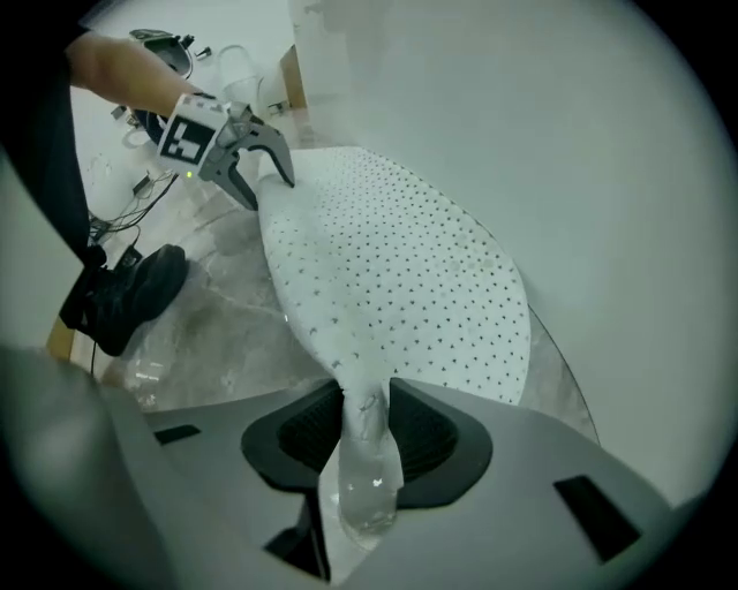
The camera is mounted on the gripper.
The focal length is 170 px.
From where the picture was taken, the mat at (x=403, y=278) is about 171 millimetres away.
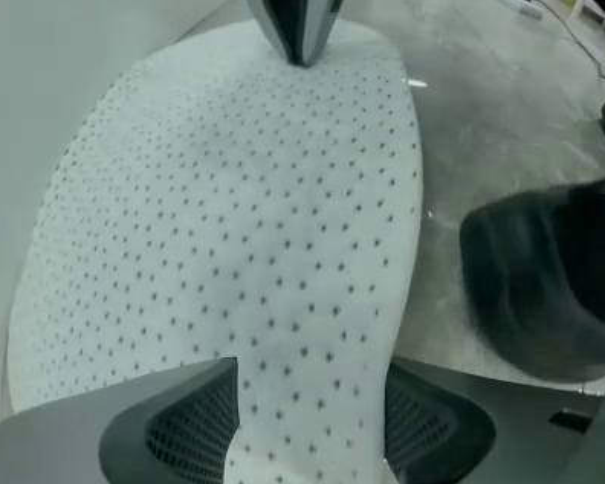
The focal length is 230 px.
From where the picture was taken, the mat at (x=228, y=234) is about 140 millimetres away.
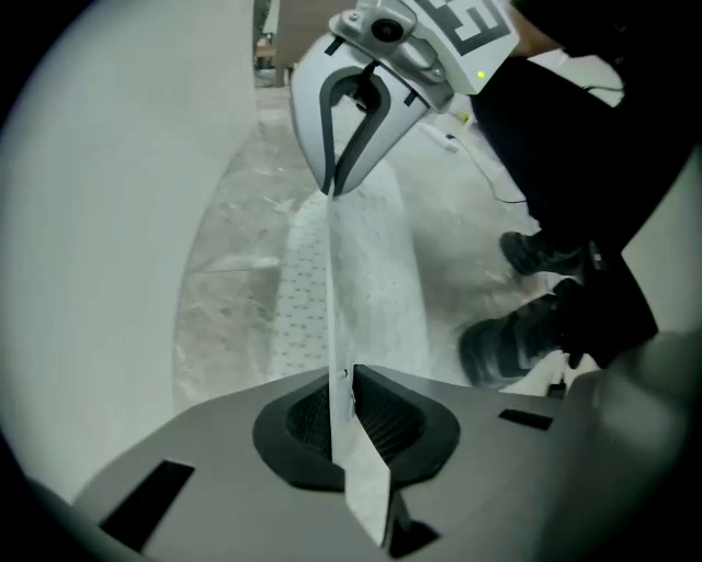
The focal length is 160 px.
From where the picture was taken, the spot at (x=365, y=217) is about 286 millimetres away.
